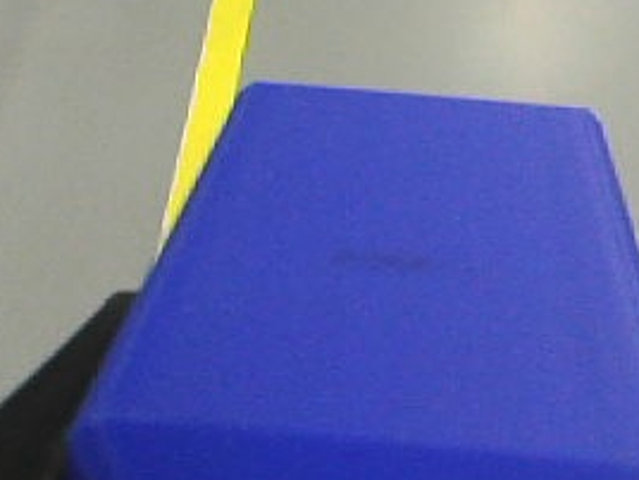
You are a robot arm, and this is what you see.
block position in the image:
[392, 366]
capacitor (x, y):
not in the image
point [454, 39] distance from lens:
1616 millimetres
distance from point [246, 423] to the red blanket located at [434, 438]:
not in this picture
